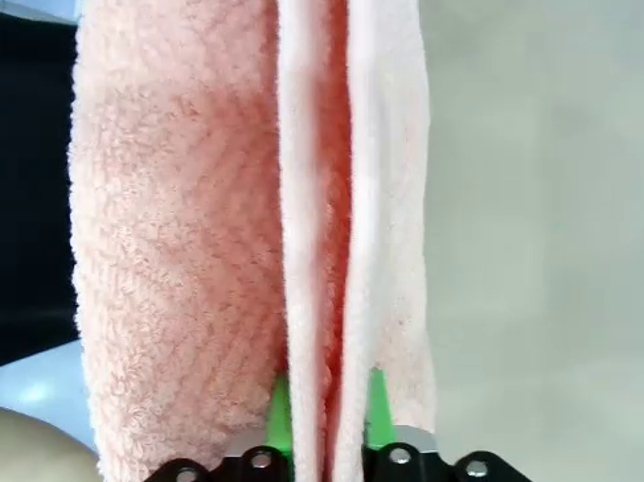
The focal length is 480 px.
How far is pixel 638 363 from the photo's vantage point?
43.0 cm

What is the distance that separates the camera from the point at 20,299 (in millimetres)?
379

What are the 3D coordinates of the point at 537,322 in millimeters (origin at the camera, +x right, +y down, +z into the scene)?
(228, 84, 467)

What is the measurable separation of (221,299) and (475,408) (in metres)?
0.45

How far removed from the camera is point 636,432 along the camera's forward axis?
43.2cm

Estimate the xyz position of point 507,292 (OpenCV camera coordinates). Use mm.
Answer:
(194, 52, 476)

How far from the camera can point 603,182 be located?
0.43 m

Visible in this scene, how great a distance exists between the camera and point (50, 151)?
0.40 metres

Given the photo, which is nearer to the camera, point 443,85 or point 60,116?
point 60,116

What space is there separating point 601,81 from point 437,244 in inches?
9.98

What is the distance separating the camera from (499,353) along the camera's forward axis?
0.48 meters

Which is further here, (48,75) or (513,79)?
(513,79)

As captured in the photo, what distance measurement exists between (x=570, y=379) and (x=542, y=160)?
0.779 ft

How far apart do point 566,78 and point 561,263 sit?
19.5 centimetres

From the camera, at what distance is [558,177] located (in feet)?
1.48

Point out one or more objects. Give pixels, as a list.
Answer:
- towel (177, 213)

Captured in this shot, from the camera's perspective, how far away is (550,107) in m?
0.45
